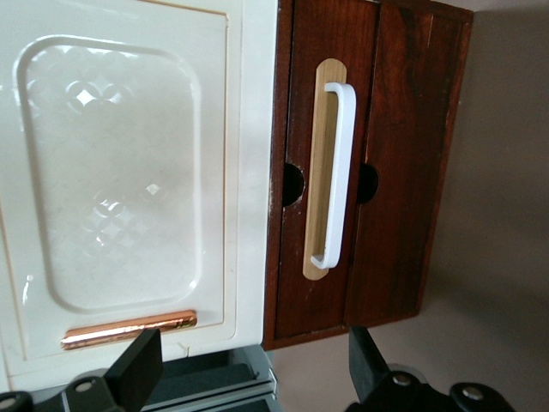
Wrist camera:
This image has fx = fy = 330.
What depth does the camera see the handle at 336,172 at in centimeters? Tell me briefly. -> Somewhere near 28.0 cm.
At what distance from the camera does the point at 200,180 appear in centimeters? Tell me briefly. -> It's roughly 27.4 cm from the lens.
Check whether the distance from the camera to the tan strip at 316,172 is below 70 cm. Reply YES or NO. -> YES.
Range to the point at 392,298 in centimeters? Tell me briefly. -> The camera is 39.0 cm from the point at 392,298.
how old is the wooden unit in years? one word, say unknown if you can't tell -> Unknown
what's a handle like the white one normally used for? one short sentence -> It's for gripping to pull something open or closed.
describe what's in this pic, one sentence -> A sideways view of a glossy white panel with a shiny copper-coloured handle, next to a dark brown wooden unit with a white handle on a tan backing, with black gripper fingers at the edge.
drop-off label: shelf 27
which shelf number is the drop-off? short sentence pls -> The drop-off is shelf 27.
